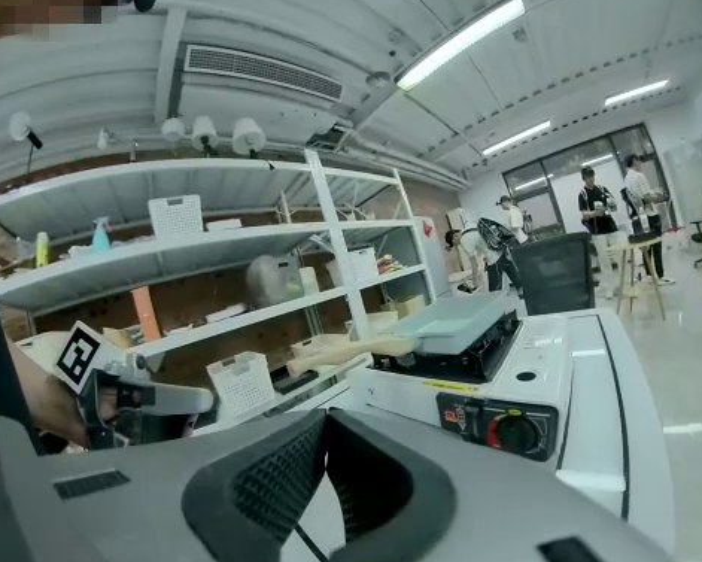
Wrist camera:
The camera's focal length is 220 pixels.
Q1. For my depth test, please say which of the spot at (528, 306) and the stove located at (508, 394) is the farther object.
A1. the spot at (528, 306)

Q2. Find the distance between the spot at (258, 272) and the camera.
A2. about 111.7 centimeters

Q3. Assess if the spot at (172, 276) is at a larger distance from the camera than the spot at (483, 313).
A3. yes

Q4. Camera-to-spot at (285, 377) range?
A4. about 107.7 centimeters

